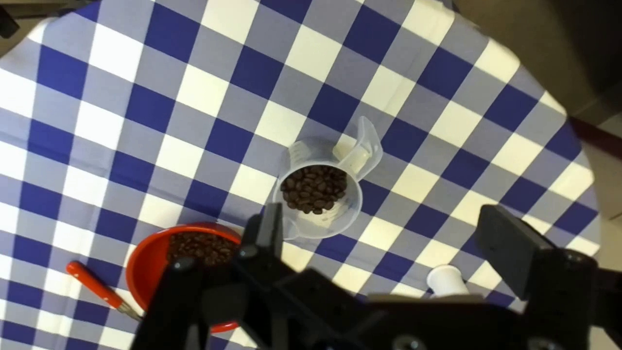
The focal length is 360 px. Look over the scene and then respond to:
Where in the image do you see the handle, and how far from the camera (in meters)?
(373,146), 0.380 meters

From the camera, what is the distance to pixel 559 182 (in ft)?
1.470

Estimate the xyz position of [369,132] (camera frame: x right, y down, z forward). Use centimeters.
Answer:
(6.3, -4.6, 38.8)

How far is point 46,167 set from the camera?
1.327ft

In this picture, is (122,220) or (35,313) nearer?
(122,220)

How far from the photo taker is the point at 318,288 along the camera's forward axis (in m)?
0.092

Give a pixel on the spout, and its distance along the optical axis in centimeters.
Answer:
(290, 229), 39.6 centimeters

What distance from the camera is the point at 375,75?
1.227 ft

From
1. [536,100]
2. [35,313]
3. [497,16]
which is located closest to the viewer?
[536,100]

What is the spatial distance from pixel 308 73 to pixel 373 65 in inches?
2.67

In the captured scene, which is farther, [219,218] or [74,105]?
[219,218]

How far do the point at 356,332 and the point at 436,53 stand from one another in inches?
13.85

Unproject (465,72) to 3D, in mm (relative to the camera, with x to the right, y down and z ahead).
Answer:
(164, -109, 378)

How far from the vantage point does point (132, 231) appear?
45.1 centimetres

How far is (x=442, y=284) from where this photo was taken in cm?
48.3

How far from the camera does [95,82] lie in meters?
0.363

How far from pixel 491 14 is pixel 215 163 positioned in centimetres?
96.4

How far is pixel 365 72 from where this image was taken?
1.219 ft

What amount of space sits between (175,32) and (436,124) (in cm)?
29.1
